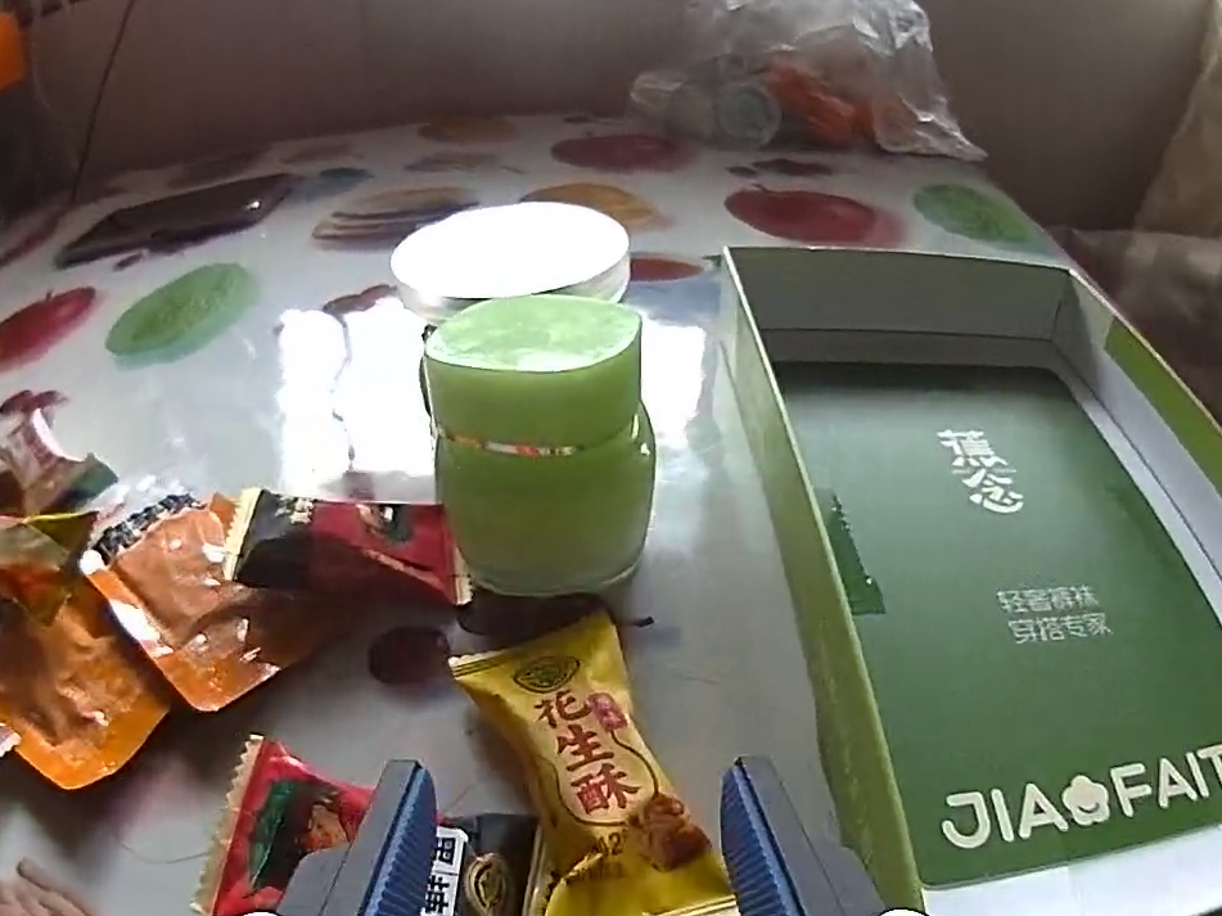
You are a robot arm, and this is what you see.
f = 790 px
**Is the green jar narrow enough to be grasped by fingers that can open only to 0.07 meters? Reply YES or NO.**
YES.

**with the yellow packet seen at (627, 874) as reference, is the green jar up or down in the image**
Up.

